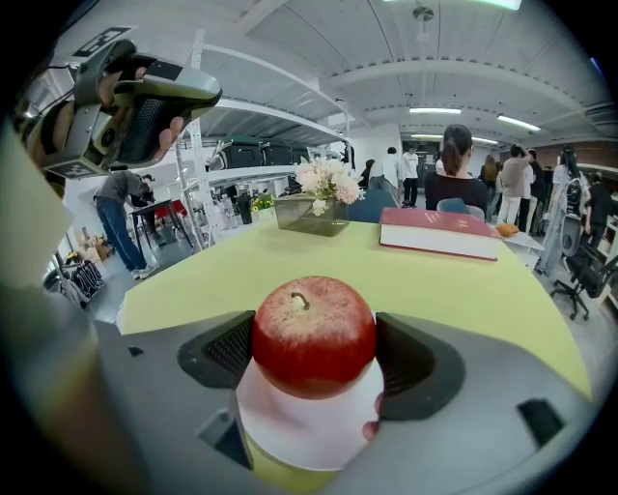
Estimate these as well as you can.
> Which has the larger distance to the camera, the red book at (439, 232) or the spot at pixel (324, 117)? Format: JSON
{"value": "spot at pixel (324, 117)"}
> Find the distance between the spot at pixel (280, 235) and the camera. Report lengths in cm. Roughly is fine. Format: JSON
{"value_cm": 42}
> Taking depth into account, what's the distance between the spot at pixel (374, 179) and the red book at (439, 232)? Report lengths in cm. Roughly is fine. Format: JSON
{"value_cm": 151}
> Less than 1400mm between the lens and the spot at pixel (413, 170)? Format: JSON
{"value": false}
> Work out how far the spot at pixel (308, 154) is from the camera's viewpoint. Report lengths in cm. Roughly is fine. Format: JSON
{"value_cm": 141}
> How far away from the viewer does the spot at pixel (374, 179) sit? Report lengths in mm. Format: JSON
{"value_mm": 1492}
